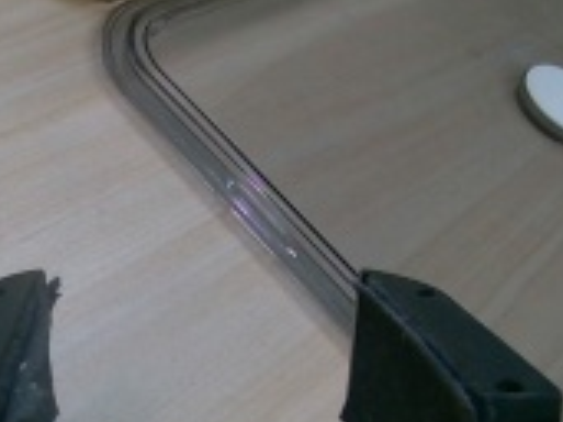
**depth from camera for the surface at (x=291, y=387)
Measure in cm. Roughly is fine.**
17 cm

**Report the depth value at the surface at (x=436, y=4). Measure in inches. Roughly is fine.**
12 in

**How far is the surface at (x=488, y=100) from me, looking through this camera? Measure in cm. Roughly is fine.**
28 cm

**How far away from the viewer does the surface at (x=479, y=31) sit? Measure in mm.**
307 mm

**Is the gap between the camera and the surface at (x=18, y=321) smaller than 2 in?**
no

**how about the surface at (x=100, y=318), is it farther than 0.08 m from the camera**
yes

